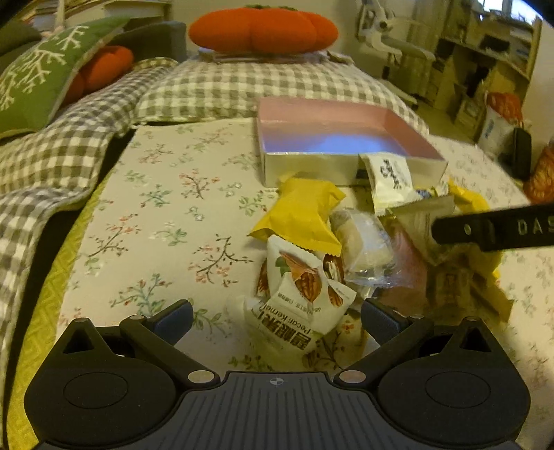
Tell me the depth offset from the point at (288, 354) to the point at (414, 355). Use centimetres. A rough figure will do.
-8 centimetres

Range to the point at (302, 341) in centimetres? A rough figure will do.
15 centimetres

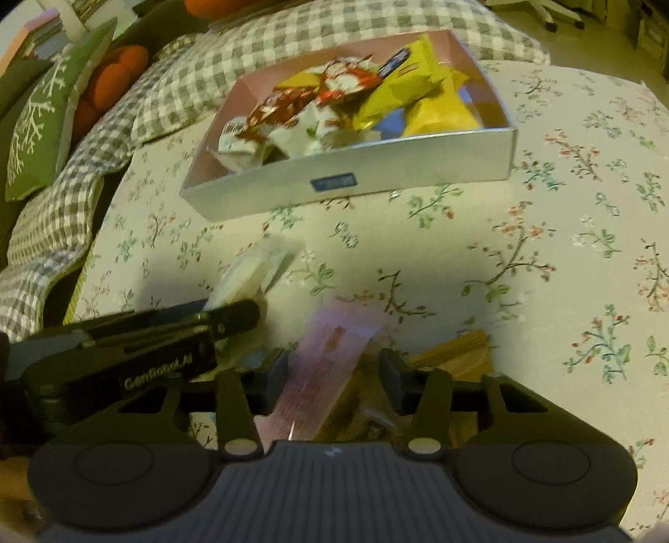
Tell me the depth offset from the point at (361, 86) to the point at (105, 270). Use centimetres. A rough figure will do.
10 centimetres

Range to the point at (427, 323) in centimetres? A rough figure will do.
17 centimetres

